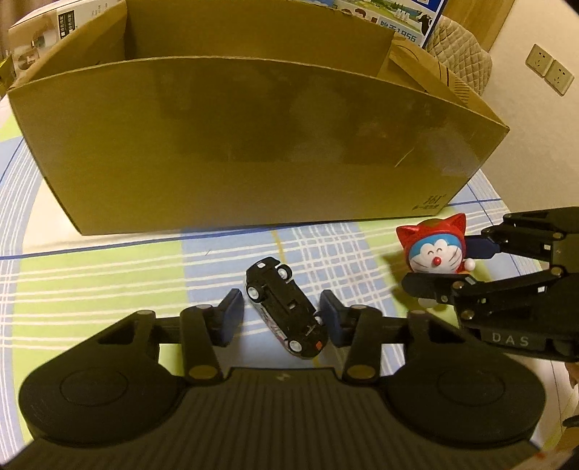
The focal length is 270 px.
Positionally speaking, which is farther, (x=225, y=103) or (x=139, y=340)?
(x=225, y=103)

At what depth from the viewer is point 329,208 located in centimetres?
19.9

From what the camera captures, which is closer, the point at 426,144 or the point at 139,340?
the point at 139,340

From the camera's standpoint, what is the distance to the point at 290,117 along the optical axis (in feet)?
0.39

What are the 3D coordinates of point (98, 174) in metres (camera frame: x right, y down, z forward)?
(-0.101, -0.030, 0.120)

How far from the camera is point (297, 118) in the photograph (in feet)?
0.40

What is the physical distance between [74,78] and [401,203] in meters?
0.24

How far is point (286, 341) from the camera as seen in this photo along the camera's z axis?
148 millimetres

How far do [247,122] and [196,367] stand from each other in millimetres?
102

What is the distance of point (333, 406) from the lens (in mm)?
49

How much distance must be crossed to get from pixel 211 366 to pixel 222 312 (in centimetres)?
4.6

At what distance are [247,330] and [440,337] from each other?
0.12 metres

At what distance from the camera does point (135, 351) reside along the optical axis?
0.206 feet

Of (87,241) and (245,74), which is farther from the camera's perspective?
(87,241)

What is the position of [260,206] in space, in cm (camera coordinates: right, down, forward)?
(-1.5, -1.5, 17.9)

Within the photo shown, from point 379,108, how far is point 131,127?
0.12m

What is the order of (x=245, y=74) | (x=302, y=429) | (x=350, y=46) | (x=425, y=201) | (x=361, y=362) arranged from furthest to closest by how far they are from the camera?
1. (x=350, y=46)
2. (x=425, y=201)
3. (x=245, y=74)
4. (x=361, y=362)
5. (x=302, y=429)

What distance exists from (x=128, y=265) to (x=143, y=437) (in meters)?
0.15

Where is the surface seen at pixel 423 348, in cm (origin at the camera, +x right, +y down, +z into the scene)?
(4.1, 3.4, 6.5)

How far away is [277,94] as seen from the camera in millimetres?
107

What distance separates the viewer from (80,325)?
13.1 centimetres

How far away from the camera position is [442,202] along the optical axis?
233 mm

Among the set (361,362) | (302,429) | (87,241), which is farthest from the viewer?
(87,241)
